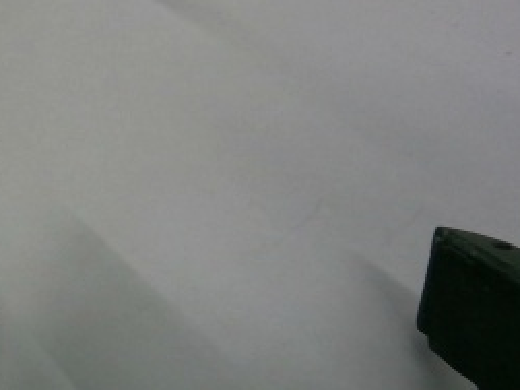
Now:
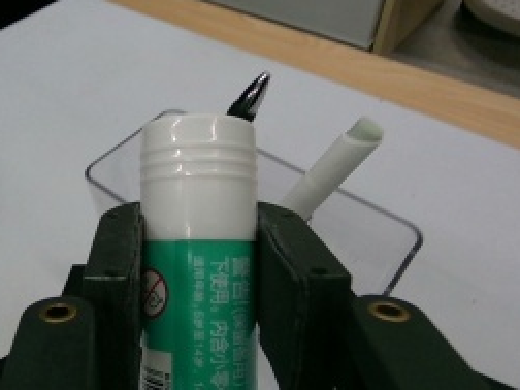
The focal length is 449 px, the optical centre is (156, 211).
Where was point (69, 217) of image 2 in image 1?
out of view
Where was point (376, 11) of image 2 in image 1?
out of view
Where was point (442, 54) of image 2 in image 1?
out of view
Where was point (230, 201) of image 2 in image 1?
out of view
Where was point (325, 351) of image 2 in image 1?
on the gripper
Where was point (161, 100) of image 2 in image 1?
out of view
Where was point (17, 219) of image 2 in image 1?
out of view
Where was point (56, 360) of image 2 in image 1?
on the gripper
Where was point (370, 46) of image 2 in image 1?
out of view
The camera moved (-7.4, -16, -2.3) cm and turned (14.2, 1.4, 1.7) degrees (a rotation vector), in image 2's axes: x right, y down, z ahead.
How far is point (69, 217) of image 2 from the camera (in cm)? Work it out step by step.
Same point in image 1: out of view, so can't triangulate
Depth ≈ 32.2 cm
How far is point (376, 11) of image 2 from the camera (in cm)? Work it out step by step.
Same point in image 1: out of view, so can't triangulate
Depth ≈ 135.6 cm
